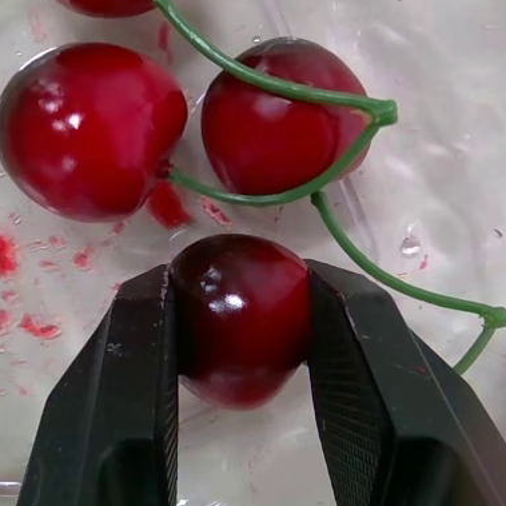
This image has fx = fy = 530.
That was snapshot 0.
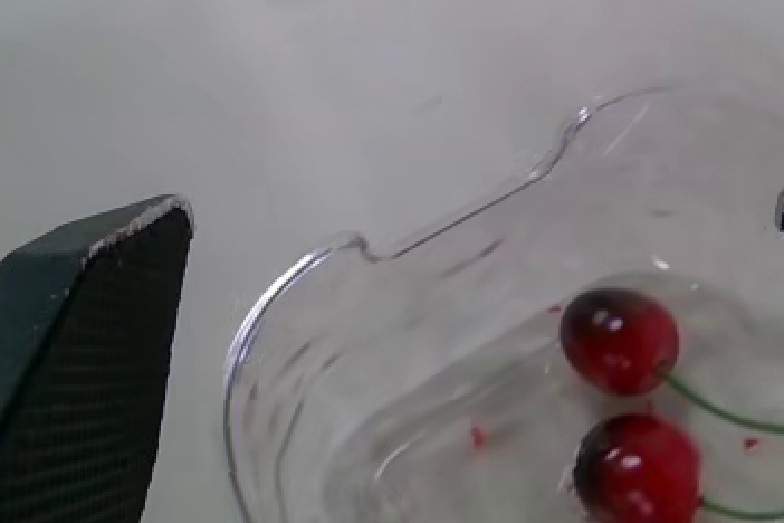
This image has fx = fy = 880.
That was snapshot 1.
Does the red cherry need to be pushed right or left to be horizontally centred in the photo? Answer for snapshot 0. Right
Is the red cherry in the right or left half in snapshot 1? Right
